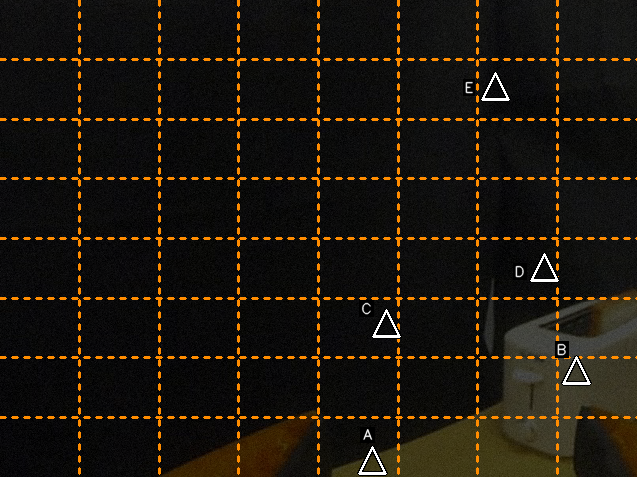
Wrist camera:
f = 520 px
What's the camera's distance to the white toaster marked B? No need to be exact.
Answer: 440 mm
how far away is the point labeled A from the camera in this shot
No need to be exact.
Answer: 571 mm
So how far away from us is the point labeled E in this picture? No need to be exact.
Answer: 1053 mm
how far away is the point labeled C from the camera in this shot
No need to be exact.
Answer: 924 mm
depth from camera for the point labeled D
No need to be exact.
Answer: 964 mm
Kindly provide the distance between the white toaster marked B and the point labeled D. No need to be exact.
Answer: 568 mm
